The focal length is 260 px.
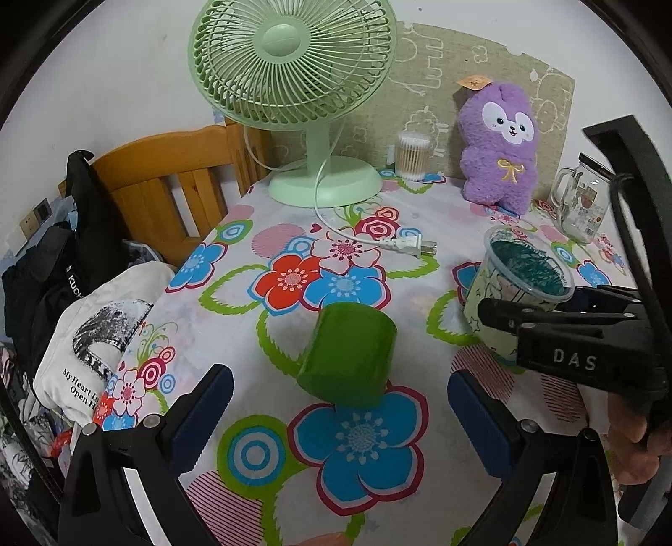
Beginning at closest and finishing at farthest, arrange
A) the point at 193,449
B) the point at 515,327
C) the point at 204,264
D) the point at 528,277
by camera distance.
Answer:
the point at 193,449 < the point at 515,327 < the point at 528,277 < the point at 204,264

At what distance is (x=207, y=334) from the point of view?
0.193m

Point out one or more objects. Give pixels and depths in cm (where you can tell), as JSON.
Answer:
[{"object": "cotton swab jar", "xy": [414, 156], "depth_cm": 36.1}, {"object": "purple plush", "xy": [502, 143], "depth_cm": 26.8}, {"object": "green desk fan", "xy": [294, 63]}, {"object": "glass mug", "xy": [582, 202]}, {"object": "green cup", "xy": [349, 355], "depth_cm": 12.9}, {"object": "wooden chair", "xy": [168, 181], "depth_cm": 49.4}]

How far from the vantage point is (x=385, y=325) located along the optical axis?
0.145m

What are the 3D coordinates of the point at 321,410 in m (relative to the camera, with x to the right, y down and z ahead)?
(-0.010, 0.075, 0.153)

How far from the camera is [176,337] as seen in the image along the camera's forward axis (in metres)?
0.191

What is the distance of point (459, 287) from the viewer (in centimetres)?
22.2

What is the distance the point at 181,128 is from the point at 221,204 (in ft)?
0.701

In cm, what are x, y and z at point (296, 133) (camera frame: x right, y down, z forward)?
(-7.6, -29.2, 40.4)

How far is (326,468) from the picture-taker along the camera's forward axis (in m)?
0.127

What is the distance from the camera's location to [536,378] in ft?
0.501

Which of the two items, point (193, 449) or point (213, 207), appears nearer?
point (193, 449)

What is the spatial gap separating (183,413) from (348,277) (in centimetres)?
18.5

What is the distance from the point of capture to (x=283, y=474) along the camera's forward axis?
124 millimetres

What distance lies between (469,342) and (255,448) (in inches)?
6.75

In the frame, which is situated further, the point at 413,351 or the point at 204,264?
the point at 204,264

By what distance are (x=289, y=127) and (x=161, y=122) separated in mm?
427

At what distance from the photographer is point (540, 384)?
148 millimetres
